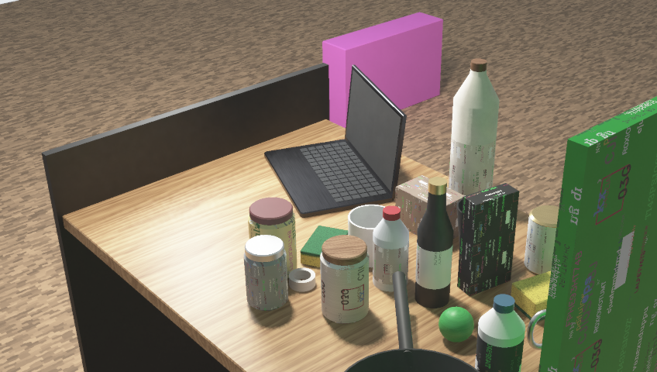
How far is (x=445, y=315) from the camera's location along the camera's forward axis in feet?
4.600

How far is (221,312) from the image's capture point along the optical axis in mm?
1501

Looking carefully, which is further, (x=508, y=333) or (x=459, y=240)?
(x=459, y=240)

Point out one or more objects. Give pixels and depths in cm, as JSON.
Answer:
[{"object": "bottle", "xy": [390, 249], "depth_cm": 150.3}]

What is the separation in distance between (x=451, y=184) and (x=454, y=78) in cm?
253.0

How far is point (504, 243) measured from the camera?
1517 millimetres

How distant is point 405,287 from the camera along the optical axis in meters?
1.445

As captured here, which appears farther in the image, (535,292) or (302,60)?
(302,60)

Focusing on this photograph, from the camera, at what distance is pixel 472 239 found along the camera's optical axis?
1474 mm

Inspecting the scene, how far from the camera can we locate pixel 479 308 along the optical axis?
1.498 metres

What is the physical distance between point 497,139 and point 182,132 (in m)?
1.987

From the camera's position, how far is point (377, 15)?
511.4cm

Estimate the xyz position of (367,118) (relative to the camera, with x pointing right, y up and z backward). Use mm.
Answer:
(85, 146, -1918)

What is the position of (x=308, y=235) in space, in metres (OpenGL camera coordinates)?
(-0.039, -0.096, -1.716)

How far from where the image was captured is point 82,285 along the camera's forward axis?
1.893m

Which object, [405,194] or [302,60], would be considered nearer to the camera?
[405,194]

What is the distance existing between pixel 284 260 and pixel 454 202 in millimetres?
370

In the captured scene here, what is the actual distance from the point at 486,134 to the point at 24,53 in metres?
3.573
